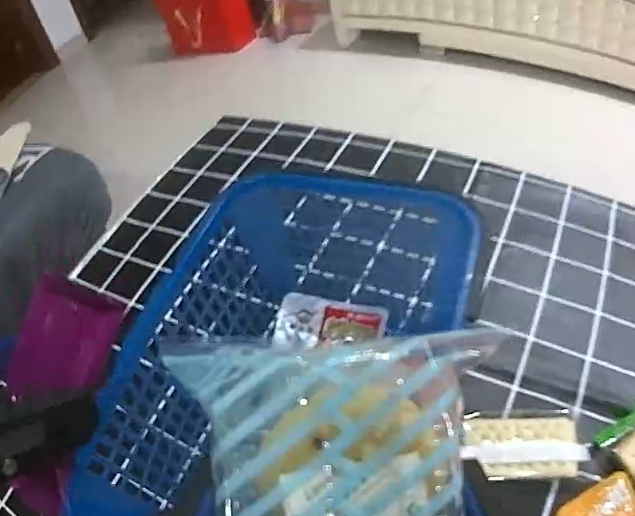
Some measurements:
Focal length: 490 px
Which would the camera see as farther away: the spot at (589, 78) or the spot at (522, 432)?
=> spot at (589, 78)
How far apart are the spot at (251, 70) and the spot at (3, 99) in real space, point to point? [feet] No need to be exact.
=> 6
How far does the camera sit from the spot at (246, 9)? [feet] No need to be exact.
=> 6
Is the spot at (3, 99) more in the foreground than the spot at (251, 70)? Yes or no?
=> No.
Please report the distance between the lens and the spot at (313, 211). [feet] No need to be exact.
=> 1
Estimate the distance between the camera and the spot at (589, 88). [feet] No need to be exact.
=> 4
